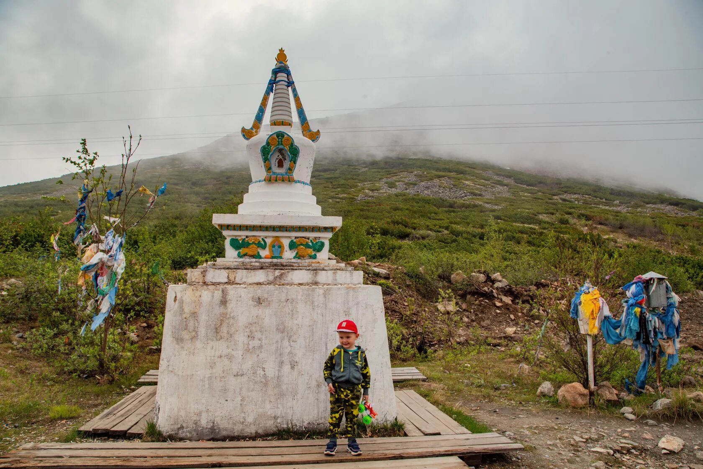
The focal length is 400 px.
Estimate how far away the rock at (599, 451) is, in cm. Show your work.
Edge pixels: (590, 448), (613, 453)
Actual span ≈ 25.7 cm
Apparent span = sqrt((613 - 590)^2 + (453 - 448)^2) = 24 px
Distance from the camera = focal length * actual span / apparent span = 400 * 25.7 / 24 = 428.3 cm
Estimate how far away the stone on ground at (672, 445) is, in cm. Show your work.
Edge pixels: (659, 440), (683, 447)
Actual span ≈ 27.5 cm
Apparent span = sqrt((683 - 659)^2 + (447 - 440)^2) = 25 px
Distance from the camera = focal length * actual span / apparent span = 400 * 27.5 / 25 = 440.0 cm
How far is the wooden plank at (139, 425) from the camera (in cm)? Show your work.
Edge pixels: (126, 436), (154, 411)
Actual span ≈ 39.2 cm
Apparent span = sqrt((154 - 126)^2 + (436 - 411)^2) = 38 px
Distance from the camera = focal length * actual span / apparent span = 400 * 39.2 / 38 = 412.6 cm
